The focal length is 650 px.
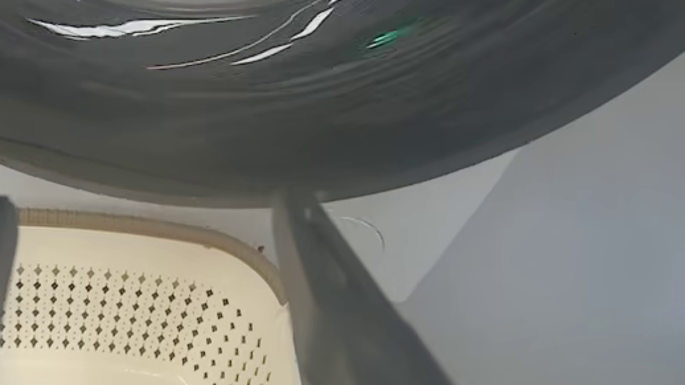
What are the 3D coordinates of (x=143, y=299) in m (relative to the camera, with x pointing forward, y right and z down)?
(0.446, -0.137, 0.078)

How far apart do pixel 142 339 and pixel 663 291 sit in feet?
1.764

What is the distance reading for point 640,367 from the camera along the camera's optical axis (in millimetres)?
671

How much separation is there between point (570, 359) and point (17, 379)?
0.465m

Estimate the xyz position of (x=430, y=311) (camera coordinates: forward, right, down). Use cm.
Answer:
(62.0, 7.1, 10.2)

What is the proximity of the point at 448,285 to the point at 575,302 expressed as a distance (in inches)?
5.09

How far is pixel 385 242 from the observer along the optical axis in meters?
0.522

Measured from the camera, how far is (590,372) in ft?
2.115

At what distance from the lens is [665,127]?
1.022 metres

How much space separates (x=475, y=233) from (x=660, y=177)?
33.2 cm

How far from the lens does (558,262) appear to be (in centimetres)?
73.3

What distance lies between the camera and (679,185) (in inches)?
36.21

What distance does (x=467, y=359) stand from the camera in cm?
59.9

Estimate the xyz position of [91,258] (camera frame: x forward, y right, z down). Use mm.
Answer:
(410, -162, 47)

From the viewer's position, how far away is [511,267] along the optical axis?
70.0 cm

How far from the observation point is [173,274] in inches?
17.16
